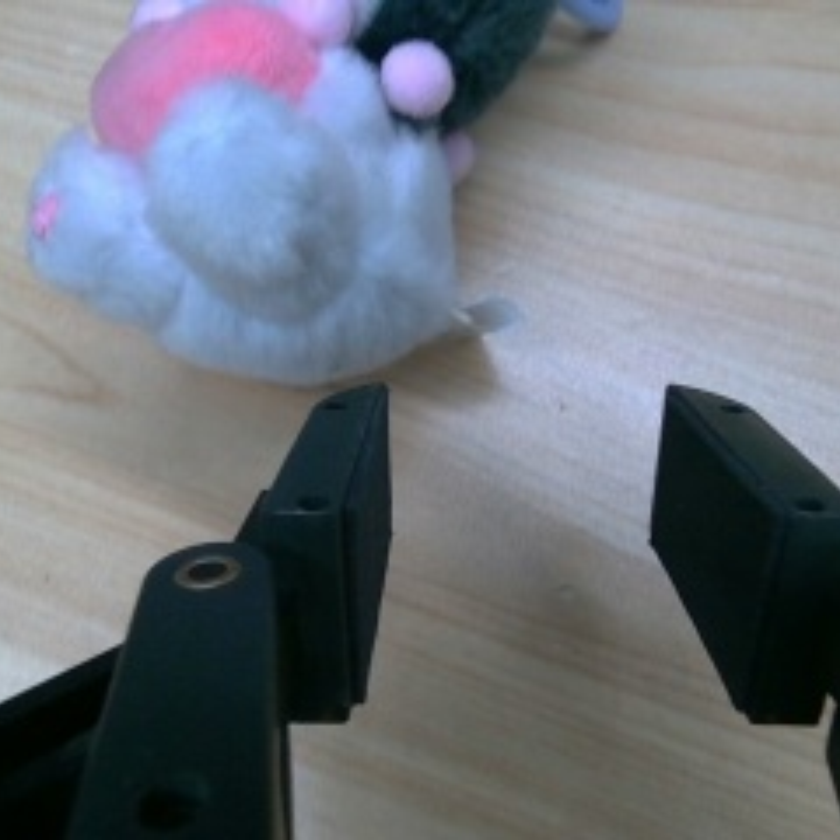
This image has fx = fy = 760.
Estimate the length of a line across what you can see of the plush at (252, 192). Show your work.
Real span ≈ 5.5 cm
Edge pixels: (33, 192), (449, 192)
Span in pixels = 449 − 33 = 416 px
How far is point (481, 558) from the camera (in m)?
0.126
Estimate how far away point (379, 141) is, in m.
0.101
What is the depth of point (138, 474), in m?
0.128
